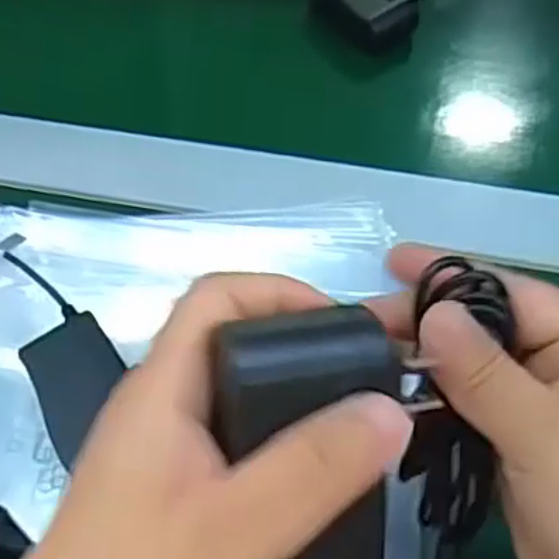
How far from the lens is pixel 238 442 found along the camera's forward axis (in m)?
0.193

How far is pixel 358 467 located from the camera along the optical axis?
0.187 m

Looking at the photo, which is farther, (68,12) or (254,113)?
(254,113)

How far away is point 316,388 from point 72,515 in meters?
0.065

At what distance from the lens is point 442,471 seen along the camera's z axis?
0.263 meters

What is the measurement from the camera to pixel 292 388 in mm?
194

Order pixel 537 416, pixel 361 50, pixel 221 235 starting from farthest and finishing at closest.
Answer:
pixel 361 50, pixel 221 235, pixel 537 416

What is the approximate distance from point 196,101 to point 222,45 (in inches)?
2.63

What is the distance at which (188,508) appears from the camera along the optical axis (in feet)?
0.599

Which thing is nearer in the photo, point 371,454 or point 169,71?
point 371,454

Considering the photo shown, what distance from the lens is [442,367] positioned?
224 mm

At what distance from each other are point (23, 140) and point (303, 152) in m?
0.451

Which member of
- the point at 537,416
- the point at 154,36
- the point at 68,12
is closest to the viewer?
the point at 537,416

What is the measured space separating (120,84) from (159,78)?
0.050 metres

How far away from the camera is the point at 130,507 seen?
0.185 m

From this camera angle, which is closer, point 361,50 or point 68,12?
point 361,50

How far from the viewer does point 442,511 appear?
264 mm

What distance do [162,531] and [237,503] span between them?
1.8 cm

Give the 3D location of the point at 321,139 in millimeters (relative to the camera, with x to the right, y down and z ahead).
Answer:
(47, -156, 881)

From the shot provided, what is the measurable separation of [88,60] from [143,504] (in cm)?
67.8

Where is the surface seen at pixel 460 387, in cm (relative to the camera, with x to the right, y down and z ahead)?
(5.0, 3.0, 22.1)

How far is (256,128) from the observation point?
2.858 ft

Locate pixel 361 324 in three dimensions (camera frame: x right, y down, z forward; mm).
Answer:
(21, 11, 200)
